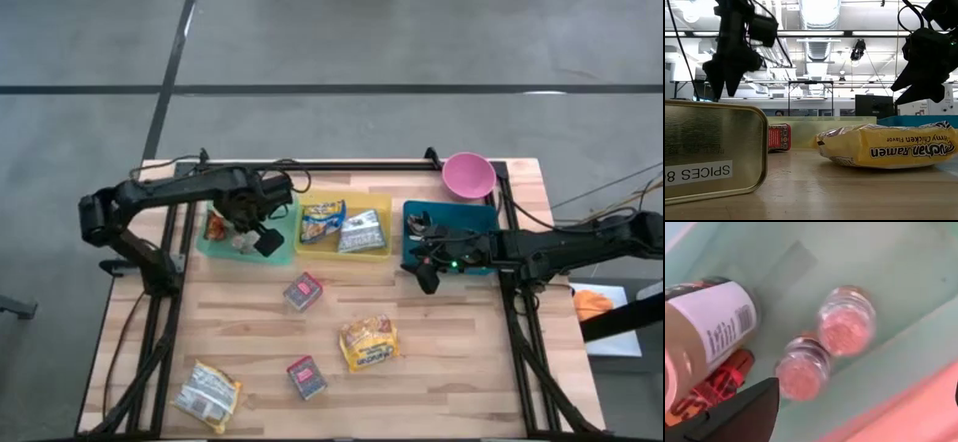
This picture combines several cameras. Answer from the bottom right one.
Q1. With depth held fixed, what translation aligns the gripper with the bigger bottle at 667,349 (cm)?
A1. left: 9.2 cm / up: 1.4 cm

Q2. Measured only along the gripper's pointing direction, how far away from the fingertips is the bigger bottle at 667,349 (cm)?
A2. 1.0 cm

